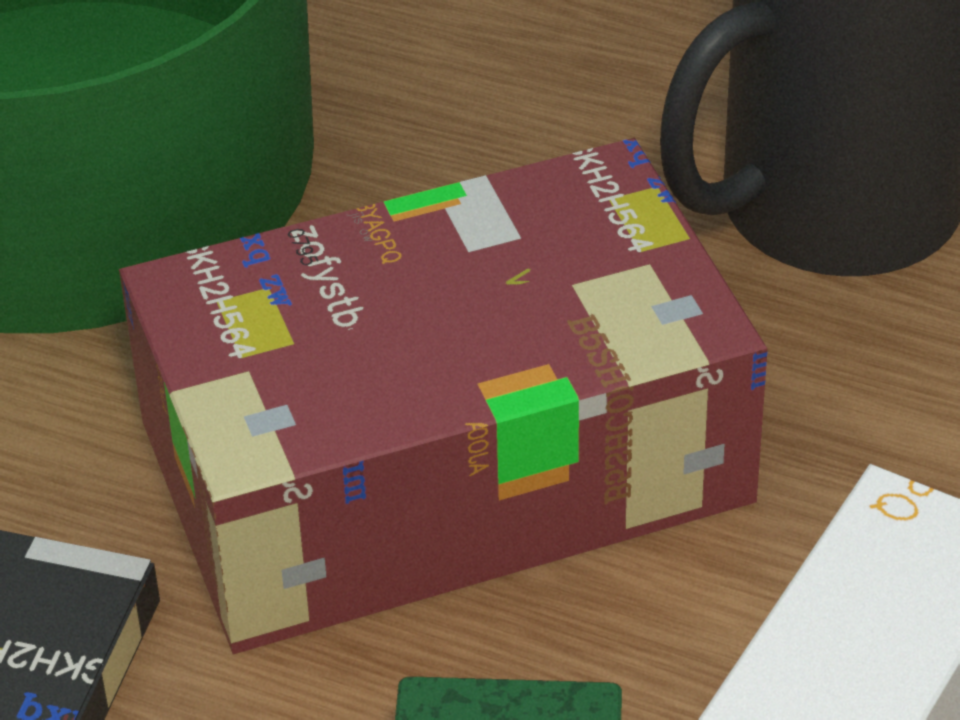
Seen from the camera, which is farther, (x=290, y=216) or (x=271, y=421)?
(x=290, y=216)

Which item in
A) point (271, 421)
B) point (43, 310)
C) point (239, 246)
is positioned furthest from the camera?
point (43, 310)

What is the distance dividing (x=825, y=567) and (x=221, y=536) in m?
0.23

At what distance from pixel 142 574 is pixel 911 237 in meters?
0.26

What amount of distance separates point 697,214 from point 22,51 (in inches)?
9.48

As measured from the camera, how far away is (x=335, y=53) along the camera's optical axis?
3.129 feet

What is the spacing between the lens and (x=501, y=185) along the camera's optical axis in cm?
80.6

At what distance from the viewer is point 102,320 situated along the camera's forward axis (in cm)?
85.8

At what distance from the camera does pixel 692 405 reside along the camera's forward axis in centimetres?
76.3

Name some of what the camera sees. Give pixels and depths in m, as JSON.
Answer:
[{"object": "mug", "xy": [828, 130], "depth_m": 0.830}]

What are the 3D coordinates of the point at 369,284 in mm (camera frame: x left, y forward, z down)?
(31, 778, -21)

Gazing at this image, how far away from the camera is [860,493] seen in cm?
55.6

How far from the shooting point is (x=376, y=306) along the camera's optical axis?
77.1cm

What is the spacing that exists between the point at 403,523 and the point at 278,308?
71 mm

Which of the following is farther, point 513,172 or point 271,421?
point 513,172

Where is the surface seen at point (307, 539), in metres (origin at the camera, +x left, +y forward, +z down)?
(0.046, 0.744, 0.048)

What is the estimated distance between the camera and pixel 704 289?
2.538ft

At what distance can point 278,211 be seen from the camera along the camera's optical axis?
883 mm
